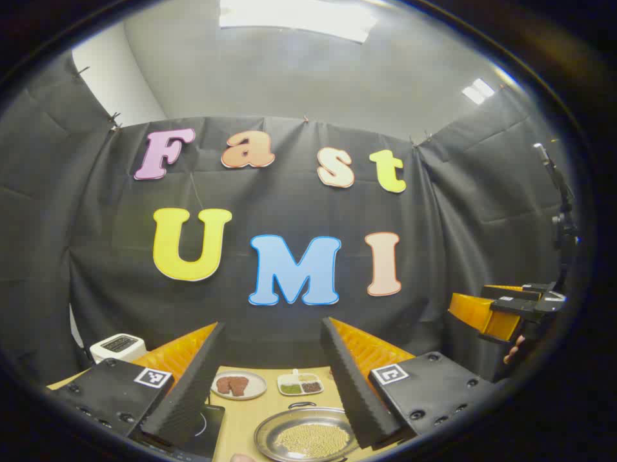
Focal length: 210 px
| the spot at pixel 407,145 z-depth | 1.214 m |
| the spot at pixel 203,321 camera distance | 0.677 m |
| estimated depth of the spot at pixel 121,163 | 0.689 m |
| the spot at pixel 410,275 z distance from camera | 0.919 m |
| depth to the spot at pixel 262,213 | 0.828 m |
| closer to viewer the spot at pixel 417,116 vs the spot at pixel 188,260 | the spot at pixel 188,260 |
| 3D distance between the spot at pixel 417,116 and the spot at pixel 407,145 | 1.429 m |
